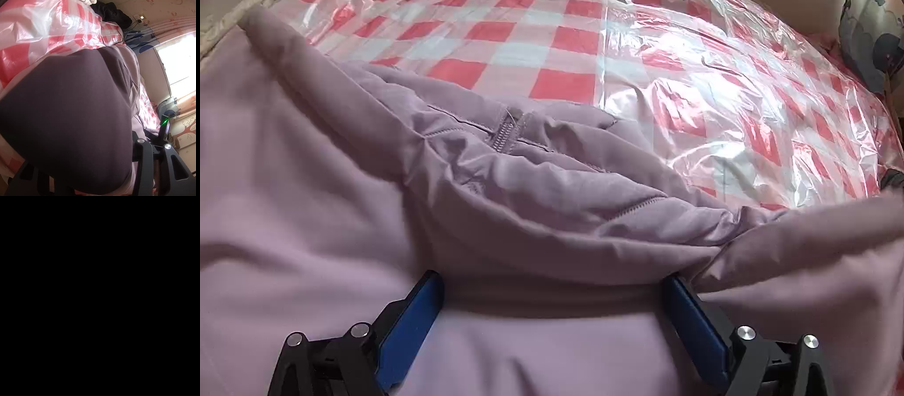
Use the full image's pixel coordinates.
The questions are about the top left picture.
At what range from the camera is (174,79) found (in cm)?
119.2

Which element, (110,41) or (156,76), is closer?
(110,41)

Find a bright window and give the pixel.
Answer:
(186, 57)

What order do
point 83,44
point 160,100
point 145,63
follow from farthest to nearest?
1. point 160,100
2. point 145,63
3. point 83,44

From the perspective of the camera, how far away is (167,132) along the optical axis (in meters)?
0.226

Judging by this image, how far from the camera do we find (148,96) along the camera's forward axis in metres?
1.342

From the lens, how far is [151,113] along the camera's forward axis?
98.2 cm

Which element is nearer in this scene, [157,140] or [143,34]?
[157,140]

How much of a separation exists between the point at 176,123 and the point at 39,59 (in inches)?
92.45

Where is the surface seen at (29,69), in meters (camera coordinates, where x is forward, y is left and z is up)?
(0.096, 0.092, 0.039)

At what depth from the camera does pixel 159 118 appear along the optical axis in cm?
124.8

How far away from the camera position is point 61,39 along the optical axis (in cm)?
16.2

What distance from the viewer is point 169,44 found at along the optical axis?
2.959 ft

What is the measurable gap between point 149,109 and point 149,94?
1.473 feet

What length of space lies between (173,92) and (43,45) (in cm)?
181.1

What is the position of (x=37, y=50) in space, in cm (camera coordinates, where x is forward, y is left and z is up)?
(11.4, 10.0, 7.9)

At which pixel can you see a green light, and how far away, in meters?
(165,120), 0.240 meters

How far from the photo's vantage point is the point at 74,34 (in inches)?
8.09

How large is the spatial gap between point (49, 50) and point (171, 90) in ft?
5.812
